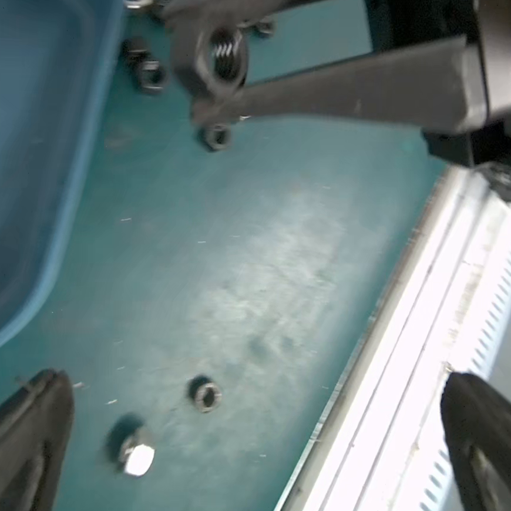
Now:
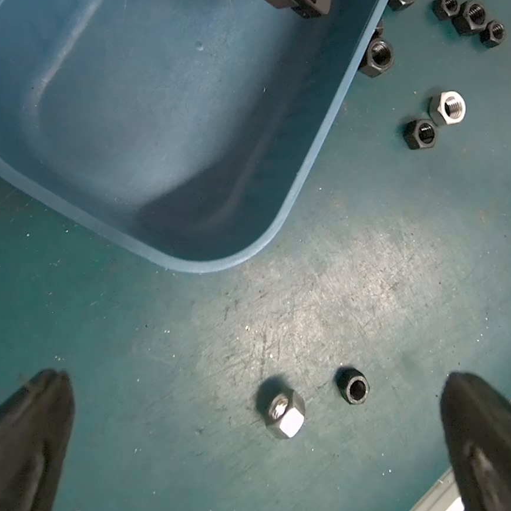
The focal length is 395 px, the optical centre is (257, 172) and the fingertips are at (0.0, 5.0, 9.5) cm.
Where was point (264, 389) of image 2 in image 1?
[112, 437]
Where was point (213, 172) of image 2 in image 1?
out of view
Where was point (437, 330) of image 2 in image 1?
[277, 309]
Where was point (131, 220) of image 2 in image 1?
out of view
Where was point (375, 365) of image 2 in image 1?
[226, 365]
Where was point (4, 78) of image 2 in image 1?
out of view
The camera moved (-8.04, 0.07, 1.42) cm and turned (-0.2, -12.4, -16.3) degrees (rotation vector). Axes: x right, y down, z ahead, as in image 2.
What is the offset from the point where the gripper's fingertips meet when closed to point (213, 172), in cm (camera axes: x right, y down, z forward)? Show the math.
In image 1: out of view, so can't triangulate
Depth by eye: about 25.4 cm
Right of the camera = (x - centre x) * depth / focal length = (213 - 257) * 25.4 / 395 = -2.8 cm
Down from the camera = (y - centre y) * depth / focal length = (172 - 172) * 25.4 / 395 = 0.0 cm
Offset = (right, down, depth) - fingertips = (-2.8, 0.0, 25.4) - (0.0, 5.0, 9.5) = (-2.8, -5.0, 15.9) cm
Between the fingers? no
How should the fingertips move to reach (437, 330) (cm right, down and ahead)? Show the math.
In image 1: (277, 309)
Lens distortion: small
Without the rotation = (277, 309) rotated by (0.2, 12.4, 16.3) degrees = (323, 323)
Shift in x = 323 - 437 = -114 px
Pixels from centre = 323 - 257 = 66 px
Depth = (focal length * move right - pixels from centre * move ahead) / shift = (395 * (-8.04) - 66 * 1.42) / (-114) = (-3175.8 - 93.72) / (-114) = -3269.52 / (-114) = 28.7 cm
Right of the camera: about 13.1 cm
Down from the camera: about 10.8 cm
Offset = (right, down, depth) - fingertips = (13.1, 10.8, 28.7) - (0.0, 5.0, 9.5) = (13.1, 5.8, 19.2) cm
Between the fingers? no
